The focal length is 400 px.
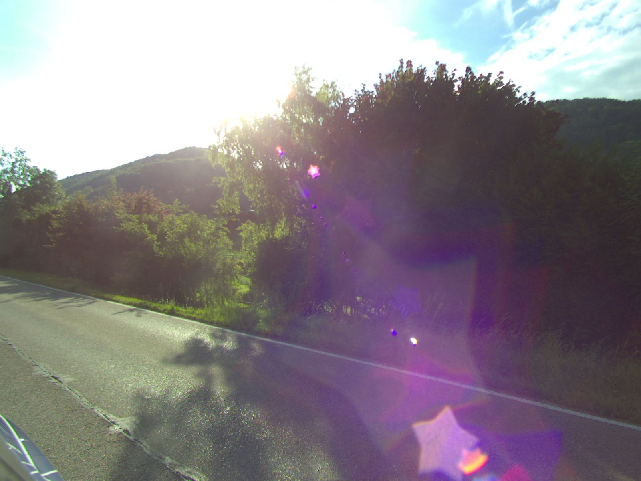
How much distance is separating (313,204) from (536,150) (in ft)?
17.8

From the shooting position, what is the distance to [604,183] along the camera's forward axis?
7718 millimetres

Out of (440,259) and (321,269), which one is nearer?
(440,259)

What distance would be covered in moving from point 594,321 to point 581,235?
1.68 m

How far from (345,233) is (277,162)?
4.46 m

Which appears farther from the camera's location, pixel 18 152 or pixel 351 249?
pixel 18 152

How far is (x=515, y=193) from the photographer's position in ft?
27.7

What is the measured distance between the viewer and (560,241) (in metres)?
7.69

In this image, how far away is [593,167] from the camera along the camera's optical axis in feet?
25.5

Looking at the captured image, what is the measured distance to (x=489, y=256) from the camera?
8.56 metres

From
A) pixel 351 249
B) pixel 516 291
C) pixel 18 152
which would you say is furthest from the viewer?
pixel 18 152

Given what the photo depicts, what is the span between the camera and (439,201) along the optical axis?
9.25 metres

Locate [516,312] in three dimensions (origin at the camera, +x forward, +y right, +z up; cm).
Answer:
(846, 422, -152)

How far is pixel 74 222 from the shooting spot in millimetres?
20317

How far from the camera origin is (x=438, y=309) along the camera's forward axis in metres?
9.61

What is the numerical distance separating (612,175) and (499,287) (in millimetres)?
3068

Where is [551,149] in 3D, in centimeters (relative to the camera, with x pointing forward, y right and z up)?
(858, 508, 194)

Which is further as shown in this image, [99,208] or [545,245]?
[99,208]

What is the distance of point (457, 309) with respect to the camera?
9.46 meters

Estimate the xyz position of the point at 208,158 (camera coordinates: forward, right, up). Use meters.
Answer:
(18.47, -5.10, 3.65)

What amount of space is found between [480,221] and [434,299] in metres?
2.27

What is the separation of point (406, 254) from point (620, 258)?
4.20 meters

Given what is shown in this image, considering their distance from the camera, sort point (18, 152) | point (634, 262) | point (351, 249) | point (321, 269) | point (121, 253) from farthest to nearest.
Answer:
point (18, 152), point (121, 253), point (321, 269), point (351, 249), point (634, 262)
